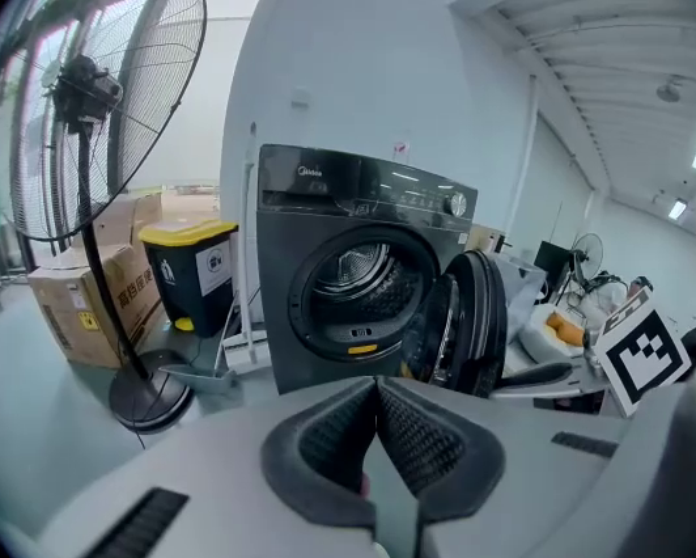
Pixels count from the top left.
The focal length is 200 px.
Q1. Estimate how far from the lens pixel (x=505, y=193) is. No need to be exact. Answer in a sentence.
A1. I'd estimate 149 cm.

Q2. what's the gap in depth from pixel (x=520, y=287) to pixel (x=534, y=312)
No need to be exact. Tell me briefly.
A2. Something like 41 cm.

Q3. How much farther than pixel (x=272, y=225) is pixel (x=399, y=98) from the camera? No need to be exact. Tell me briefly.
A3. 55 cm farther.

Q4. Report the point-to-point distance between pixel (x=534, y=312) and pixel (x=236, y=239). No need to be exact. Tell me briefly.
A4. Around 282 cm, point to point.

Q5. What is the range offset of pixel (x=236, y=239) behind pixel (x=383, y=270)? No need to be exact. Tell me briefly.
A5. Close to 35 cm.

